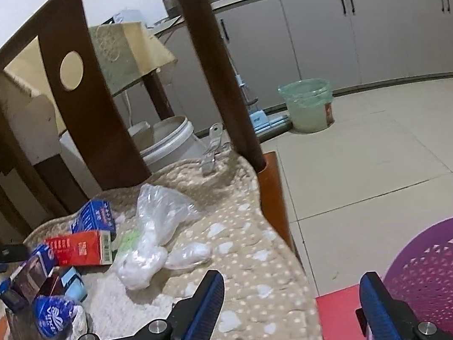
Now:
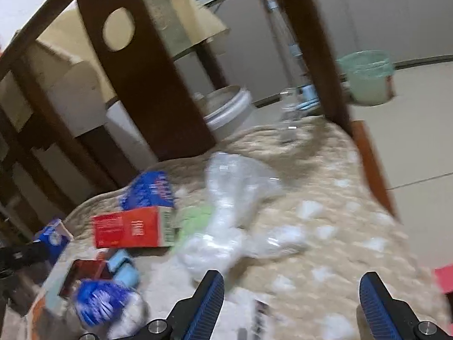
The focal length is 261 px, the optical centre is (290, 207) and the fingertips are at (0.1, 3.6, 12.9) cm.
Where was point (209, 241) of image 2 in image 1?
[136, 255]
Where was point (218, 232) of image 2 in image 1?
[143, 249]
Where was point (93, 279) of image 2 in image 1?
[47, 295]
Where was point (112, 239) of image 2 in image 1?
[63, 258]
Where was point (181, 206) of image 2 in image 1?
[121, 230]
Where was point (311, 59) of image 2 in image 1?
[221, 101]
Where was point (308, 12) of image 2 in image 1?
[218, 60]
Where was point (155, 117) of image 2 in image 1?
[100, 150]
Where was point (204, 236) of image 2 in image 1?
[132, 252]
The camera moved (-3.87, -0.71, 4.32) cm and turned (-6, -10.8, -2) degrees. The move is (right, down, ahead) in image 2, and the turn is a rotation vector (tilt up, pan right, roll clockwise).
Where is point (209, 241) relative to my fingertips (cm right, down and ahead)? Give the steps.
Match in image 1: (136, 255)
Lens distortion: too large to triangulate
Estimated depth ~ 17.8 cm
Right of the camera ~ -5.8 cm
Down from the camera ~ 2.4 cm
Offset = (right, down, depth) - fingertips = (-5.8, 2.4, 17.8) - (0.1, 3.6, 12.9) = (-5.9, -1.2, 4.9) cm
Is that point where the fingertips would close? no
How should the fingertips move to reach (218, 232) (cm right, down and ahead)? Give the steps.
Match in image 1: (143, 249)
Lens distortion: too large to triangulate
Estimated depth ~ 18.3 cm
Right of the camera ~ -5.2 cm
Down from the camera ~ 1.8 cm
Offset = (right, down, depth) - fingertips = (-5.2, 1.8, 18.3) - (0.1, 3.6, 12.9) = (-5.3, -1.8, 5.4) cm
Is that point where the fingertips would close? no
